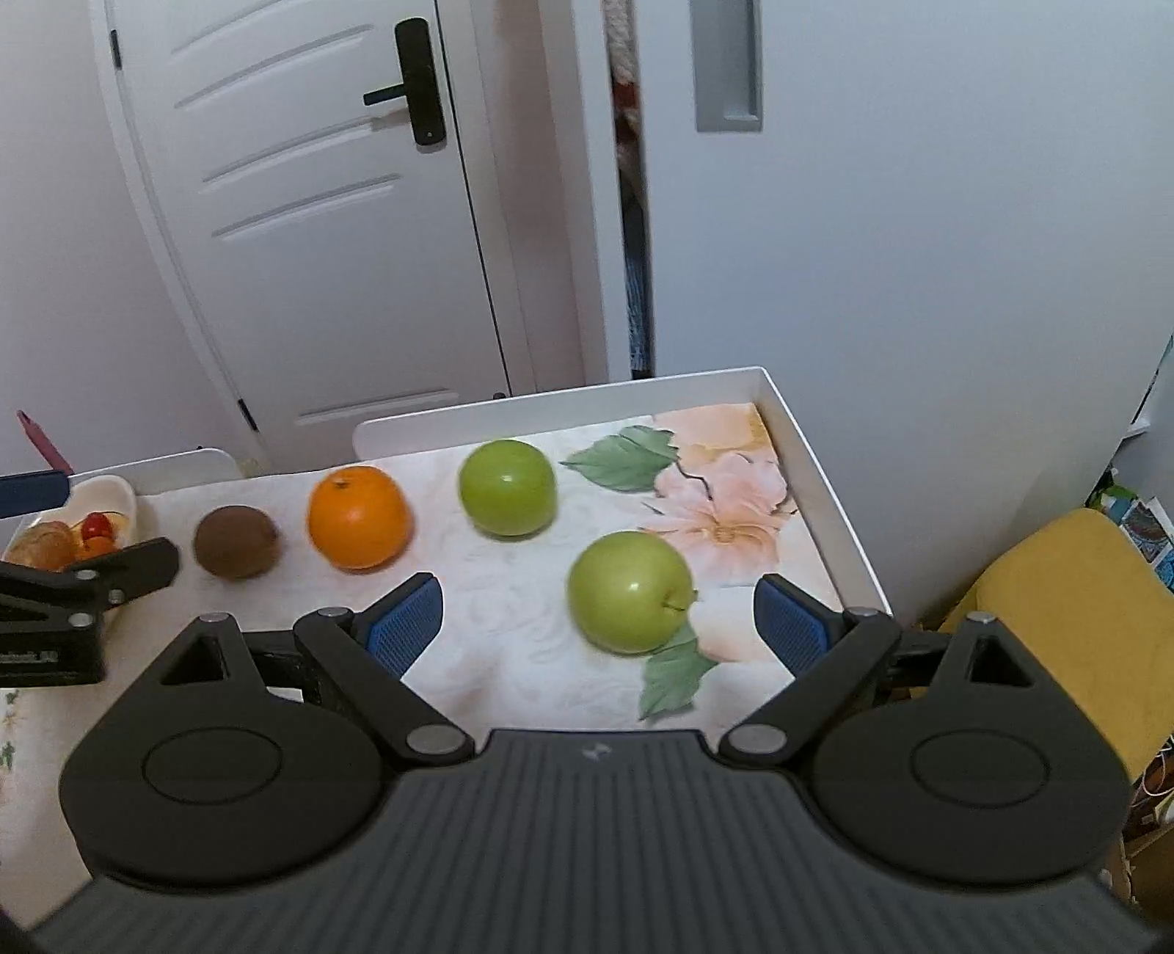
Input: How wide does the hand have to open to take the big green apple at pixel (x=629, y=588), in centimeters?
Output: 5.3 centimeters
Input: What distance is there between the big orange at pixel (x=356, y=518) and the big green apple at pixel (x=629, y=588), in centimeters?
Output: 14.9 centimeters
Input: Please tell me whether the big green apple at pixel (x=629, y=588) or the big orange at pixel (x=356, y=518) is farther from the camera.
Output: The big orange
